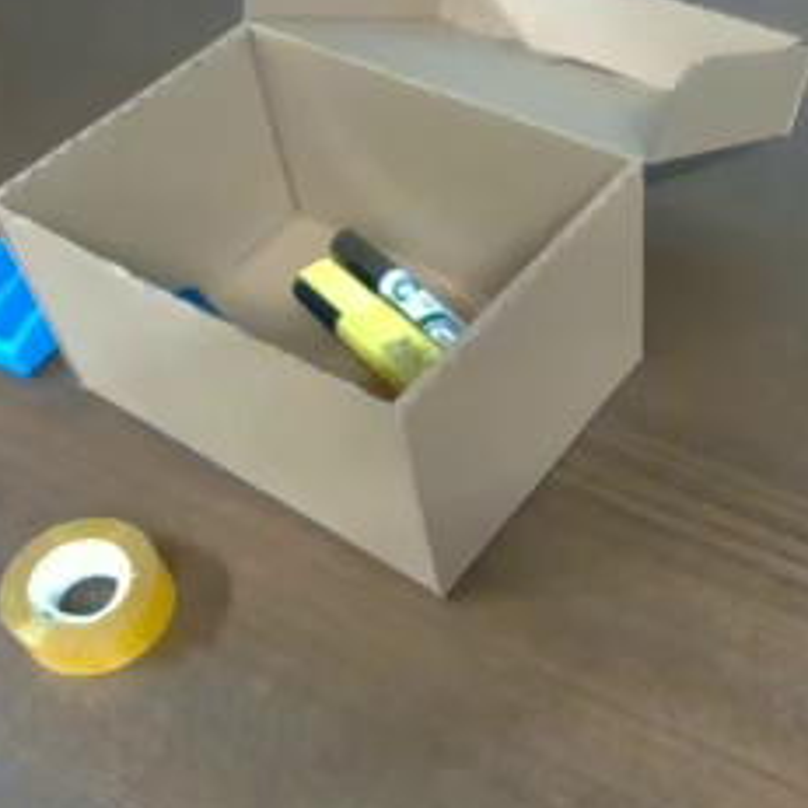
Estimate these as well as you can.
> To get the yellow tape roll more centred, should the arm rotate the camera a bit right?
no
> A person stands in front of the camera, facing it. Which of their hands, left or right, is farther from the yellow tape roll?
left
